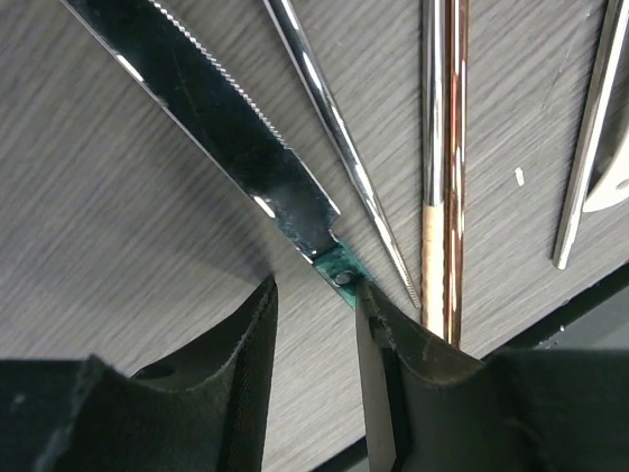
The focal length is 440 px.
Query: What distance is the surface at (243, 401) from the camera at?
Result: 7.7 cm.
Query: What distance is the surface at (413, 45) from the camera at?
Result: 10.7 cm.
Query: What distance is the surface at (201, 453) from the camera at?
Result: 5.9 cm.
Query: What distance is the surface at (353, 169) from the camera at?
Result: 12.6 cm.
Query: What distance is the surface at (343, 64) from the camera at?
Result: 10.6 cm.
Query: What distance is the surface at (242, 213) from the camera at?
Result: 12.9 cm.
